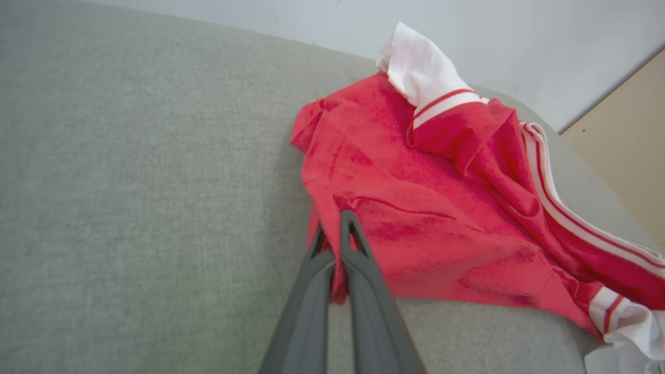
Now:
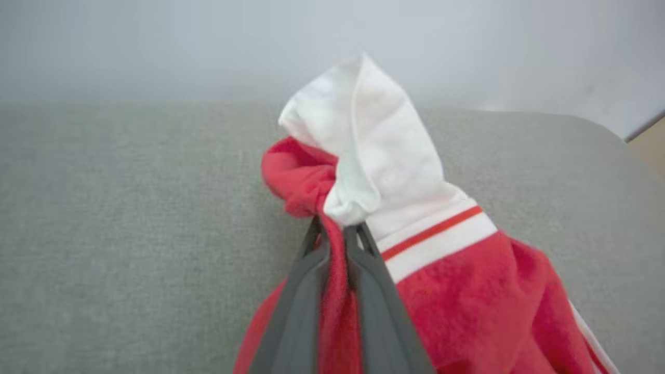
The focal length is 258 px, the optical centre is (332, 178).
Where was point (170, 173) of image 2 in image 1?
[194, 43]
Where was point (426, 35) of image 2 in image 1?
[382, 20]
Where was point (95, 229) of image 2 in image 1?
[143, 57]
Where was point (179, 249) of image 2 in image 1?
[209, 75]
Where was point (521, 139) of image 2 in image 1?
hidden
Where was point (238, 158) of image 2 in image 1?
[243, 46]
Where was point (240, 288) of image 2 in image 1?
[256, 99]
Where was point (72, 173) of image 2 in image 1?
[115, 30]
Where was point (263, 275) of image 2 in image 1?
[270, 97]
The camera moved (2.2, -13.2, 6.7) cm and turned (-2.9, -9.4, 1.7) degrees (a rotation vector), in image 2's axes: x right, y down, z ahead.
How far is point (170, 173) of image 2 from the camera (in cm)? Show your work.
In image 1: (194, 43)
Lens distortion: small
With the camera's turn undone = (194, 43) rotated by (2.9, 9.4, -1.7) degrees = (238, 40)
Shift in y = 40 − 173 = -133 px
Pixels from centre = 40 − 178 = -138 px
Depth = (focal length × move down − pixels from centre × move ahead) ÷ shift = (258 × (-13.2) − (-138) × 6.7) ÷ (-133) = (-3405.6 − (-924.6)) ÷ (-133) = -2481 ÷ (-133) = 18.7 cm
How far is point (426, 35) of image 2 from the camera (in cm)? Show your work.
In image 1: (382, 20)
Lens distortion: small
With the camera's turn undone = (382, 20) rotated by (2.9, 9.4, -1.7) degrees = (425, -9)
Shift in y = -9 − 35 = -44 px
Pixels from centre = -9 − 178 = -187 px
Depth = (focal length × move down − pixels from centre × move ahead) ÷ shift = (258 × (-13.2) − (-187) × 6.7) ÷ (-44) = (-3405.6 − (-1252.9)) ÷ (-44) = -2152.7 ÷ (-44) = 48.9 cm
